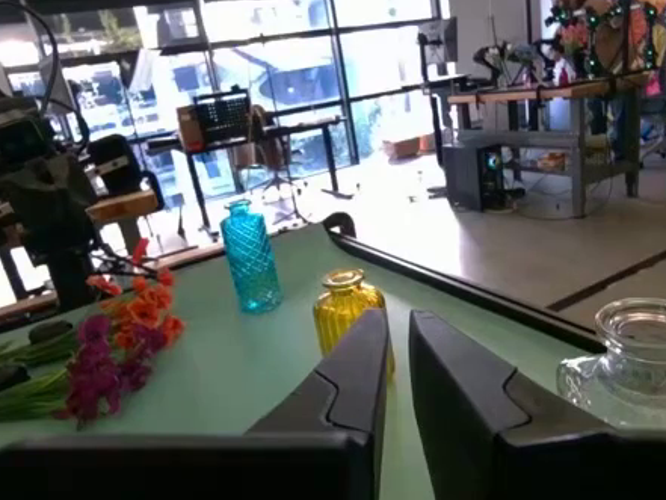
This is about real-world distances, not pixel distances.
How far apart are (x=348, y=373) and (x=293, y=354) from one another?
1.377 ft

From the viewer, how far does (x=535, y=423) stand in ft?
0.193

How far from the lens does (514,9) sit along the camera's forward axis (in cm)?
396.4

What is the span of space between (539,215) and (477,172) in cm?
54.8

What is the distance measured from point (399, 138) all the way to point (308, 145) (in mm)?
981

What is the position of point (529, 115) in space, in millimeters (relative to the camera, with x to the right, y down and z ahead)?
(1496, -1023, 3658)

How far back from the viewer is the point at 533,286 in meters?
2.440

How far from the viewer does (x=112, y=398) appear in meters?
0.421

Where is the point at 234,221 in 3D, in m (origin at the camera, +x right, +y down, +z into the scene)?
(-0.111, -0.033, 0.572)

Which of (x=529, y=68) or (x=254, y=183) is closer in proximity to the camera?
(x=529, y=68)

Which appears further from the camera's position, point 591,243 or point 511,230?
point 511,230

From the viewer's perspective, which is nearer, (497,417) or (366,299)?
(497,417)

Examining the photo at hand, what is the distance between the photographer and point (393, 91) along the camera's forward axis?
5.097 meters

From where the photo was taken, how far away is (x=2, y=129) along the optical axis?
505mm

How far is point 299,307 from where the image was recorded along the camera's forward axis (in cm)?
58.8

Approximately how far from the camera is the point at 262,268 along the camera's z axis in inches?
23.15

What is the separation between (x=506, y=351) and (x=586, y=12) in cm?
367.7

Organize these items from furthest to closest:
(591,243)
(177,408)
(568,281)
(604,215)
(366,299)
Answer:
(604,215) > (591,243) > (568,281) > (177,408) > (366,299)

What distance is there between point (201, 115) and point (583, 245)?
10.102ft

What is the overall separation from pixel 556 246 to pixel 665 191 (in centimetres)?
139.4

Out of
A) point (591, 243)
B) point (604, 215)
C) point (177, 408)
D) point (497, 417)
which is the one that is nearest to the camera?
point (497, 417)

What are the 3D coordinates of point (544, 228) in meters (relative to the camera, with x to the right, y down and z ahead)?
(1.417, -0.142, 3.212)

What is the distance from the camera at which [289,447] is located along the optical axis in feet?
0.120
